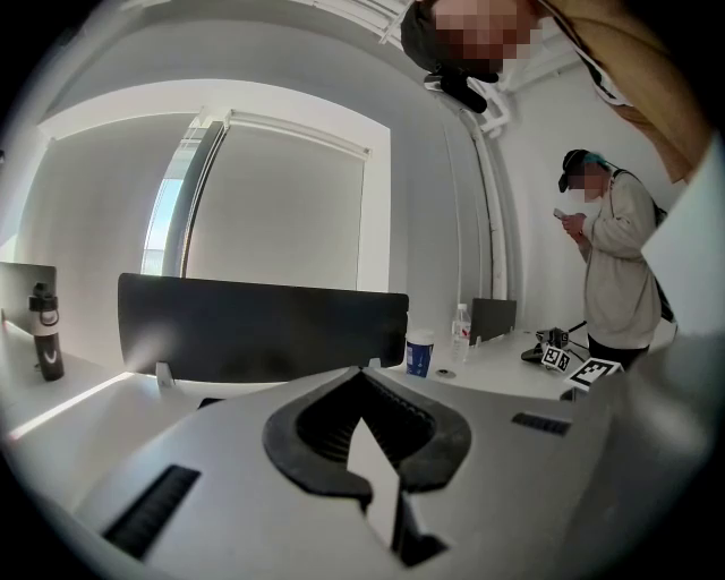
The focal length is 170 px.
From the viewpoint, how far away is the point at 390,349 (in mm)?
507

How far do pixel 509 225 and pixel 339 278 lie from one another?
165.1cm

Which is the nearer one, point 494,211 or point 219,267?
point 219,267

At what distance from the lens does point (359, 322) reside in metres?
0.454

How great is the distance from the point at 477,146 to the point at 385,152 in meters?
1.446

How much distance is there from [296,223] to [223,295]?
428 millimetres

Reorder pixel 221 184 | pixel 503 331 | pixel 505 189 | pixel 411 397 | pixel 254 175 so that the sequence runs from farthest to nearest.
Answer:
pixel 505 189 → pixel 503 331 → pixel 254 175 → pixel 221 184 → pixel 411 397

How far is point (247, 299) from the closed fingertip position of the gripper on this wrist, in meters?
0.335

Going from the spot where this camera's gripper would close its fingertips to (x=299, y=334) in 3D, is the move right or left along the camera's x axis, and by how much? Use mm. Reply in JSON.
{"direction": "left", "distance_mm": 155}

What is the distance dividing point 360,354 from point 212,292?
1.292ft

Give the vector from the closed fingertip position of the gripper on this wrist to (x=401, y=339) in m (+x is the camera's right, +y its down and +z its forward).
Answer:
(0.118, 0.111, 0.417)

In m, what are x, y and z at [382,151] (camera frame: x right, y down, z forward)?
(0.094, -0.639, 0.669)

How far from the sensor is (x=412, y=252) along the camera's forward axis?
69.5 cm

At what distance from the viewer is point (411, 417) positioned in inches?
2.50

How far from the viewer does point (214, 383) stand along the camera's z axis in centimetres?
28.8

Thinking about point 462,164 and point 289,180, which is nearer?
point 289,180

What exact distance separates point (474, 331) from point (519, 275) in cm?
113.7

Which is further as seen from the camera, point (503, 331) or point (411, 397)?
point (503, 331)

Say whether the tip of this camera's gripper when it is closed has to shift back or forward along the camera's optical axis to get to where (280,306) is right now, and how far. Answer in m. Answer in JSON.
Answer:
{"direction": "forward", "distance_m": 0.250}

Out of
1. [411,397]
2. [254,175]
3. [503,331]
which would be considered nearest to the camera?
[411,397]

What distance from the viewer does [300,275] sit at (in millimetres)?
645

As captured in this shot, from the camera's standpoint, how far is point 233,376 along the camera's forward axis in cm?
30.9

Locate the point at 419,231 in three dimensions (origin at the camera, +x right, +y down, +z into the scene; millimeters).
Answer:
(257, -252, 720)

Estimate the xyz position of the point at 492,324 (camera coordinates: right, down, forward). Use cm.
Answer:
(77.5, 21.9, 86.4)

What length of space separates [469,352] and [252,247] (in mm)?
1026

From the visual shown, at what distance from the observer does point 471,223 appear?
3.286 ft

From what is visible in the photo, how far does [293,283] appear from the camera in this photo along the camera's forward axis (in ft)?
2.072
